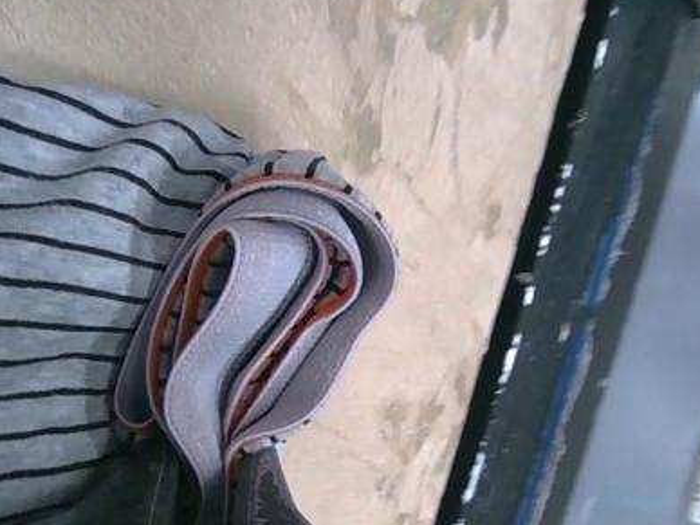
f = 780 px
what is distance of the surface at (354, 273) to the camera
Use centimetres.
The camera is 13.2 centimetres from the surface at (354, 273).

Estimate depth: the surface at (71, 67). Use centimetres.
Depth: 12.3 centimetres.

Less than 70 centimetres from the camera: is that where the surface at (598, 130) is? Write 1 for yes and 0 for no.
1

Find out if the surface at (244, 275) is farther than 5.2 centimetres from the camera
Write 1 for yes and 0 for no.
1

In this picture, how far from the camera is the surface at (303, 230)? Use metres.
That's 0.131 metres.

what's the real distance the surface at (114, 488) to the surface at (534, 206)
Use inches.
Approximately 8.5 inches.

